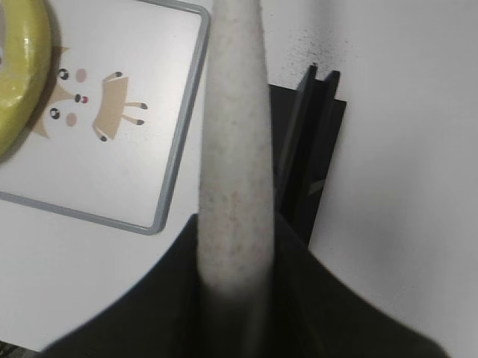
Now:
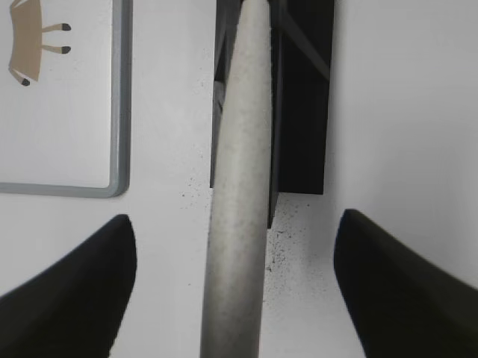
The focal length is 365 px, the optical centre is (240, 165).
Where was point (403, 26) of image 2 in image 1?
[381, 160]
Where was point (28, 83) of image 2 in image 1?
[105, 139]
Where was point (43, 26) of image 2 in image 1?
[126, 101]
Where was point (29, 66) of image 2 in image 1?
[109, 128]
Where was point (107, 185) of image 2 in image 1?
[149, 225]
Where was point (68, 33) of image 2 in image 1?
[144, 111]
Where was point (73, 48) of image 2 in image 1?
[146, 123]
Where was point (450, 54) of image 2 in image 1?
[409, 186]
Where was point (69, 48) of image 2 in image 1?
[142, 122]
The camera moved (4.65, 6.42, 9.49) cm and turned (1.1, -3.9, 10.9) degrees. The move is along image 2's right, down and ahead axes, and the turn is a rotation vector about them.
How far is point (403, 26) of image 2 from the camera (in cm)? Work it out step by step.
Match in image 1: (381, 160)
Lens distortion: small
With the camera's turn undone = (381, 160) rotated by (-1.1, 3.9, -10.9) degrees = (407, 137)
Shift in y = 137 − 26 = 111 px
Pixels from centre = 137 − 165 = -28 px
Depth = (focal length × move down − pixels from centre × move ahead) / shift = (365 × 6.42 − (-28) × 9.49) / 111 = (2343.3 − (-265.72)) / 111 = 2609.02 / 111 = 23.5 cm
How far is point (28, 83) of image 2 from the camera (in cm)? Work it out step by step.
Match in image 1: (105, 139)
Lens distortion: small
With the camera's turn undone = (105, 139) rotated by (-1.1, 3.9, -10.9) degrees = (131, 170)
Shift in x = 131 − 28 = 103 px
Pixels from centre = 131 − 240 = -109 px
Depth = (focal length × move right − pixels from centre × move ahead) / shift = (365 × 4.65 − (-109) × 9.49) / 103 = (1697.25 − (-1034.41)) / 103 = 2731.66 / 103 = 26.5 cm
